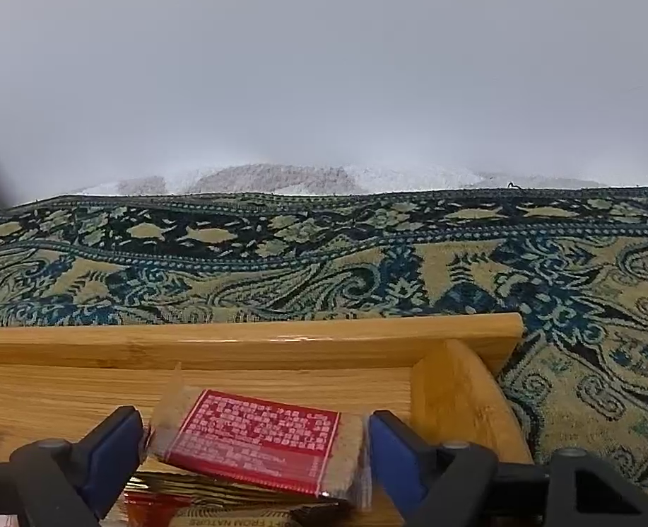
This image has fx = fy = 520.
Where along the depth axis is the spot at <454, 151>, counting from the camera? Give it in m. 0.391
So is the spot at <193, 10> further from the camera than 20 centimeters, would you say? yes
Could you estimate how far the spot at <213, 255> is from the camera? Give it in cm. 30.3
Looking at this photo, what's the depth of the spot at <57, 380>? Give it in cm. 21.5
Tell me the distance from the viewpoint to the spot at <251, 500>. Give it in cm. 12.2
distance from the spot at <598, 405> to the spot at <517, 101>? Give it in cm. 25.2
